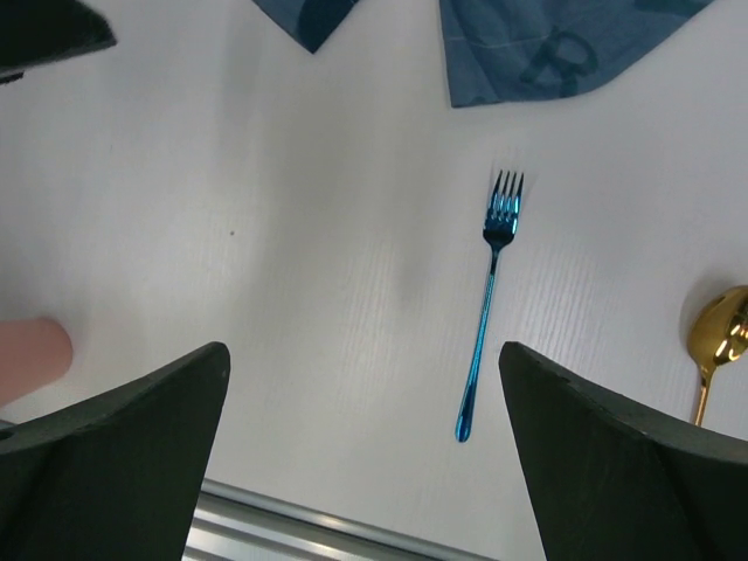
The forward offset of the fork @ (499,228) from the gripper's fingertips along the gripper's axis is 17.6 cm.
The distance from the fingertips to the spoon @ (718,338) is 29.3 cm.
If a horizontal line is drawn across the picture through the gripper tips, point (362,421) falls below it.
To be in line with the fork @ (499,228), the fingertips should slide 10.0 cm to the right.
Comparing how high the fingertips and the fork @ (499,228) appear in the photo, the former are lower.
